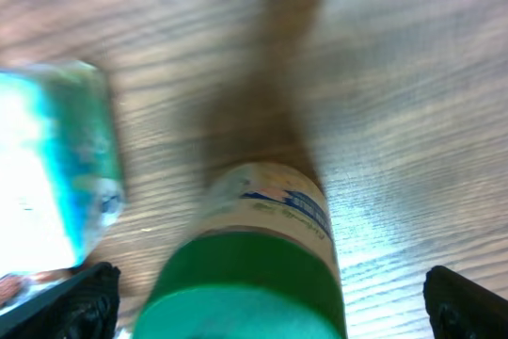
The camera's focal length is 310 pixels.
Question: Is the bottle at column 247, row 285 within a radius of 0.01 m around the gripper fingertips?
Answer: No.

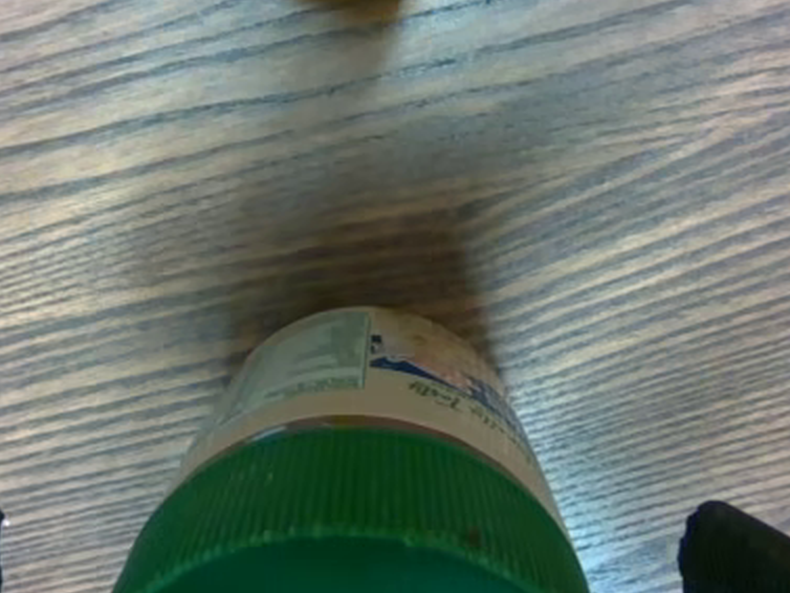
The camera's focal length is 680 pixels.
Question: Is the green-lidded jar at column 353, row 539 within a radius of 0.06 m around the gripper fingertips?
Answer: Yes.

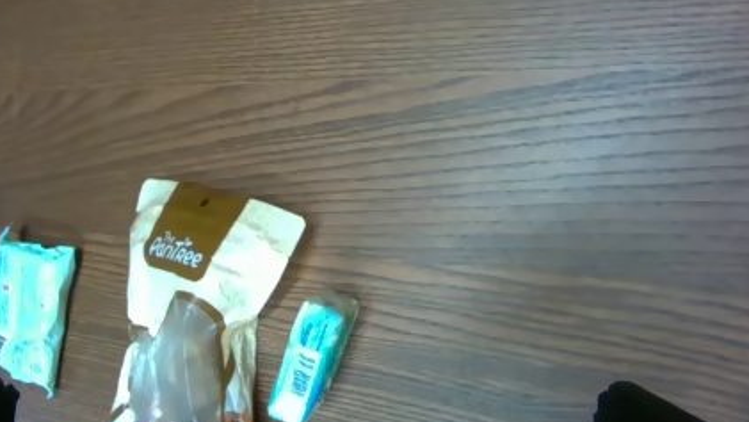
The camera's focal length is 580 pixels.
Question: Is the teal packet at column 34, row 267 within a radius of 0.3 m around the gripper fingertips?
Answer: No.

